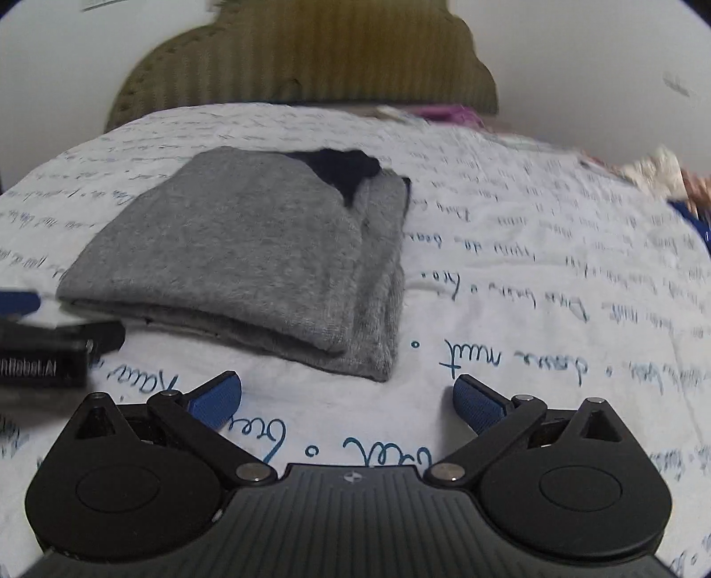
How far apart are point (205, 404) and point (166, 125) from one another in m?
0.709

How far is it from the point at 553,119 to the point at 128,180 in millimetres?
2103

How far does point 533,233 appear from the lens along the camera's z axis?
276 millimetres

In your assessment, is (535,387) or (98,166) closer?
(535,387)

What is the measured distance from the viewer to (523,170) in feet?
1.501

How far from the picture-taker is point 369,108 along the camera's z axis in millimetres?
1079

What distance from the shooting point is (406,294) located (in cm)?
19.5

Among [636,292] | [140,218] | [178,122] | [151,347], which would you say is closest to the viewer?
[151,347]

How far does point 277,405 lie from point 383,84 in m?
1.462

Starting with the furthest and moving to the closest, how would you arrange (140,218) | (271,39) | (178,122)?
(271,39) > (178,122) > (140,218)

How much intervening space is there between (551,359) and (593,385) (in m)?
0.030

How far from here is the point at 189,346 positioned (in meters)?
0.150

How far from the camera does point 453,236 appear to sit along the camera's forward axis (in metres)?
0.256

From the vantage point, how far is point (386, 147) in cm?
44.9

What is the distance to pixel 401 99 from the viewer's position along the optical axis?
1323mm

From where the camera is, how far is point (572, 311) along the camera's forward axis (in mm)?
189

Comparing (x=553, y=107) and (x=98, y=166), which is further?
(x=553, y=107)

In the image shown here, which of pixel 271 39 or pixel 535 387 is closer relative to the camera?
pixel 535 387

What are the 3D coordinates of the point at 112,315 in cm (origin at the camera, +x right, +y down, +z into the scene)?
(-13.5, 1.0, 15.1)

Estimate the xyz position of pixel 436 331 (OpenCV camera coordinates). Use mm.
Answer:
(45, 18, 174)

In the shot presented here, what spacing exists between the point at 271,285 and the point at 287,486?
10.9 centimetres

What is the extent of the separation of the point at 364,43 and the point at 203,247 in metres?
1.318

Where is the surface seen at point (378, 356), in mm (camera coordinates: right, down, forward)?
(12, 26, 148)
